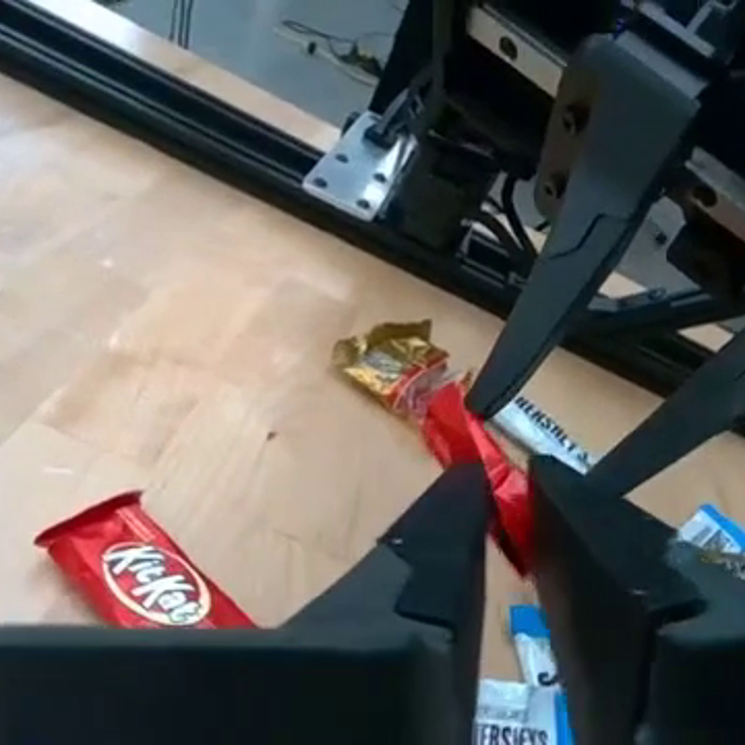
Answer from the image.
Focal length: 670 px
the red candy at pixel 147,590 left or right of hand: Left.
Aim at the red candy at pixel 147,590 image vertical direction: Down.
the red candy at pixel 147,590 forward offset from the fingertips along the approach axis: 0.07 m.
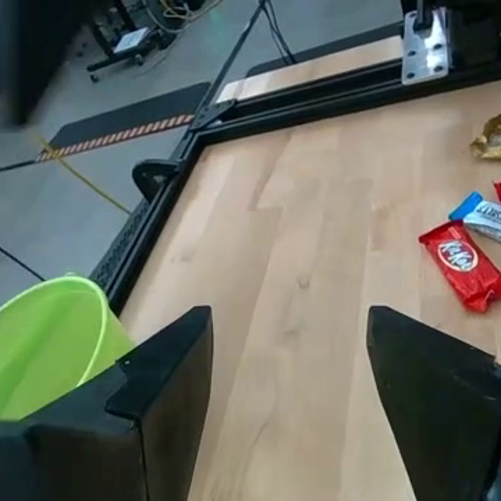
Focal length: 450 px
the green bucket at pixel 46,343 left or right of hand: Left.
Aim at the green bucket image vertical direction: Down.
the green bucket forward offset from the fingertips along the approach axis: 0.23 m.
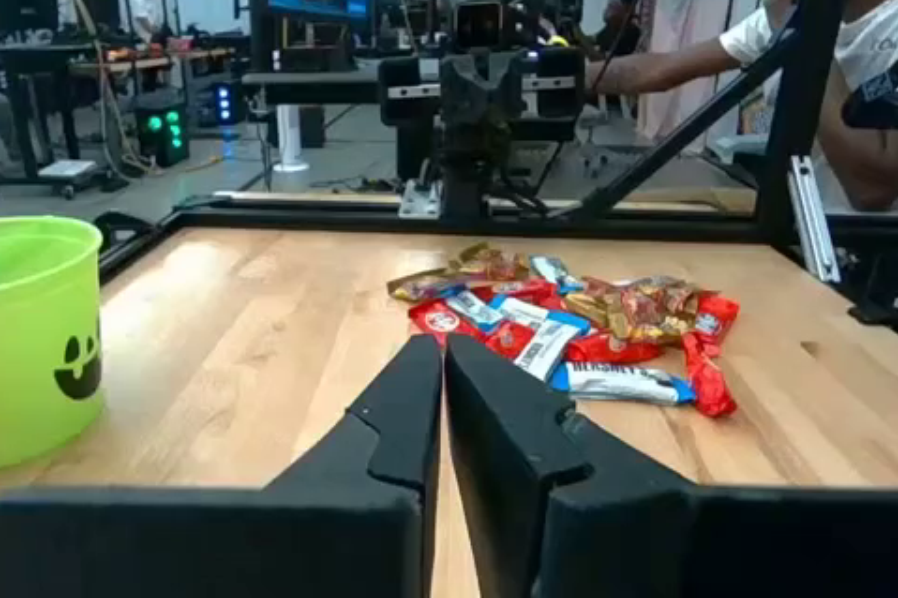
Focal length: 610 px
the green bucket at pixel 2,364 left or right of hand: Left.
the green bucket forward offset from the fingertips along the approach axis: 0.19 m.
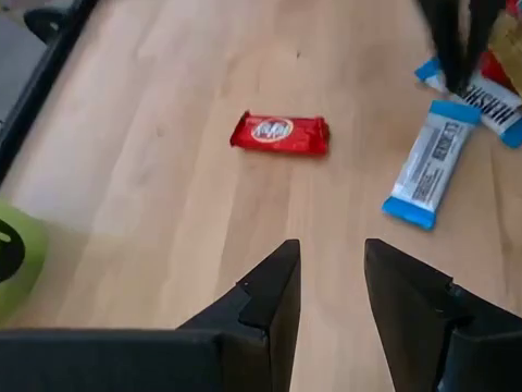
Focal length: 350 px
the red candy at pixel 273,134 left or right of hand: Left.
the red candy at pixel 273,134 forward offset from the fingertips along the approach axis: 0.19 m.
